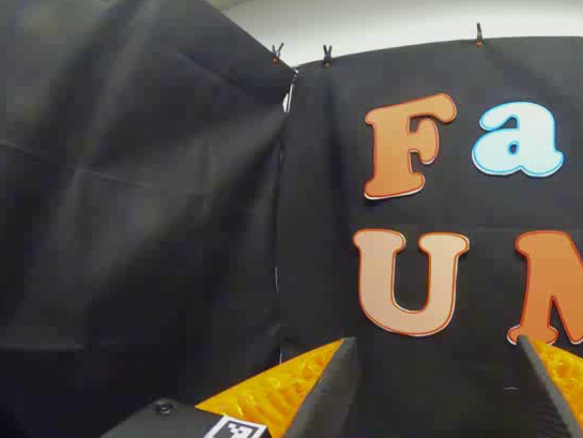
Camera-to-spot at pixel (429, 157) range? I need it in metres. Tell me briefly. The spot at pixel (429, 157) sits 0.832 meters from the camera.
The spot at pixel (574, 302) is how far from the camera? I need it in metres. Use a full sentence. The spot at pixel (574, 302) has a depth from the camera of 0.514 meters.
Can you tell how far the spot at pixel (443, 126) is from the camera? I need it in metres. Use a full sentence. The spot at pixel (443, 126) has a depth from the camera of 0.821 meters.
